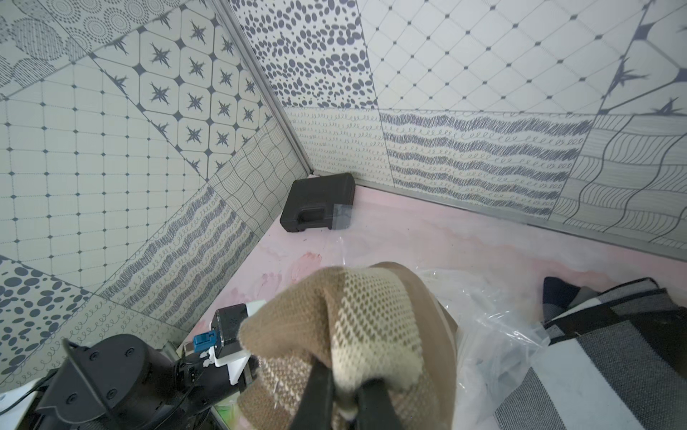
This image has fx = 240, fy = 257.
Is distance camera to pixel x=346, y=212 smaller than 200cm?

Yes.

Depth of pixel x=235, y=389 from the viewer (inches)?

Close to 10.0in.

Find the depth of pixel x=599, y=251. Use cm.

The depth is 50.8cm.

